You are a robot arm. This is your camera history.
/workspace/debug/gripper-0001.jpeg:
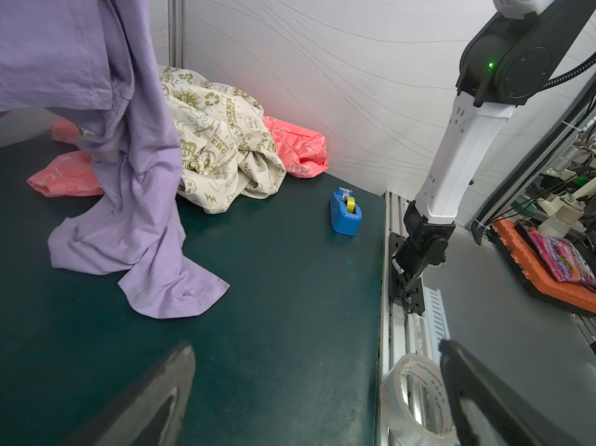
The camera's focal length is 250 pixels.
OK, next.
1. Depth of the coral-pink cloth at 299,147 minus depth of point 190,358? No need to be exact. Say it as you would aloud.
Sixty-two centimetres
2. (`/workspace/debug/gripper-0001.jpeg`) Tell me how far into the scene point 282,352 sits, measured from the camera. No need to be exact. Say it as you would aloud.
Thirty-six centimetres
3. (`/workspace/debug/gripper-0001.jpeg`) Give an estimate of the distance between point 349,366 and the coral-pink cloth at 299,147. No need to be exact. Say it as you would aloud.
Fifty-four centimetres
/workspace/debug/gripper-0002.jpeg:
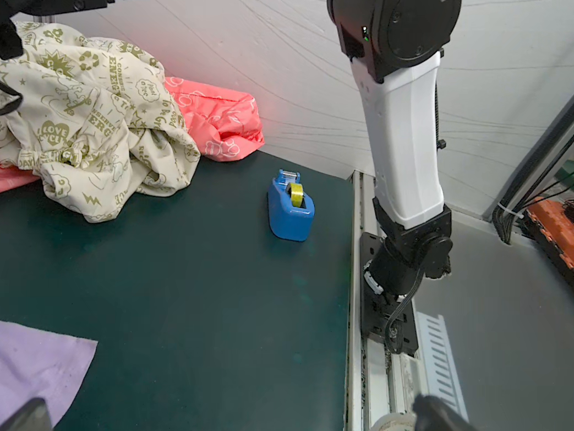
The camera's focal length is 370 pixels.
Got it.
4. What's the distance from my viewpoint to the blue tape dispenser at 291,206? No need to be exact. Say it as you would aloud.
Fifty-eight centimetres
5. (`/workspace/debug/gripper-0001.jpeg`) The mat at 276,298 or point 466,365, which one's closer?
Point 466,365
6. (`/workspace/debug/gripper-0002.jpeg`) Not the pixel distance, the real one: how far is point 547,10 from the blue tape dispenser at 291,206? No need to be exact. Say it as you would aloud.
Fifty-two centimetres
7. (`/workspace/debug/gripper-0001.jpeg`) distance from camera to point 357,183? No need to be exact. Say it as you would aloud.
Eighty-four centimetres
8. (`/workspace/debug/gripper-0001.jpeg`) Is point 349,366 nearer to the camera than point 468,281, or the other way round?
Point 349,366
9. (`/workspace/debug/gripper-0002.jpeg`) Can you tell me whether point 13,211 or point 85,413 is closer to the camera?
Point 85,413
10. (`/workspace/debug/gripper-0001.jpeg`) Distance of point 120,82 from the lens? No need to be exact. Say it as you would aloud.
Twenty-seven centimetres
